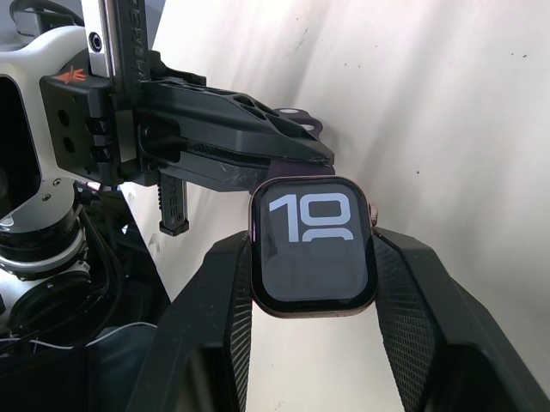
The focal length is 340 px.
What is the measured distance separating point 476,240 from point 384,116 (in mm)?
65

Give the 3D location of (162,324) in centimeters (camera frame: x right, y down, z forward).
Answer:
(-2.1, 2.2, 6.1)

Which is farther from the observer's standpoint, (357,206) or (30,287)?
(30,287)

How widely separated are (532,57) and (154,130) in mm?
124

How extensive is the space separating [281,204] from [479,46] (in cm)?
9.1

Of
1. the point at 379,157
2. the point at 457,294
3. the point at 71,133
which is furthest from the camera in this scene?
the point at 379,157

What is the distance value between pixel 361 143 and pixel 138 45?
3.84 inches

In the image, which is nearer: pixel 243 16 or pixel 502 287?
pixel 502 287

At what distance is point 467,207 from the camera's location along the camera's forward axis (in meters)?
0.108

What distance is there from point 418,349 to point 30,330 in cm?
33.4

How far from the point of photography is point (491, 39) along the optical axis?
4.39 inches

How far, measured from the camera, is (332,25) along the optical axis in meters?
0.187

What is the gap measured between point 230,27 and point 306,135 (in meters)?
0.259

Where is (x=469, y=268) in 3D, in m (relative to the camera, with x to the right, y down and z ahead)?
(0.061, 0.019, 0.104)

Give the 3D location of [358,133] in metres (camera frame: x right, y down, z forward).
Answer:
(0.038, -0.034, 0.154)

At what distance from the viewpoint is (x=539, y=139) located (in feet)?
0.312

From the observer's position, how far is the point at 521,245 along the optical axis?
94 mm

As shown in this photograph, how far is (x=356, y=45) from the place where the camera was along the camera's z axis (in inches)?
6.59

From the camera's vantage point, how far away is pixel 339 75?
0.174 metres

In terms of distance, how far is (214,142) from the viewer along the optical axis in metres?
0.104

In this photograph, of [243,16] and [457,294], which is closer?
[457,294]

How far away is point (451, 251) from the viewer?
110 millimetres

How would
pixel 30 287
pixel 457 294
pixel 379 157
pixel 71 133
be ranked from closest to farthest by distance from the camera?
1. pixel 457 294
2. pixel 71 133
3. pixel 379 157
4. pixel 30 287
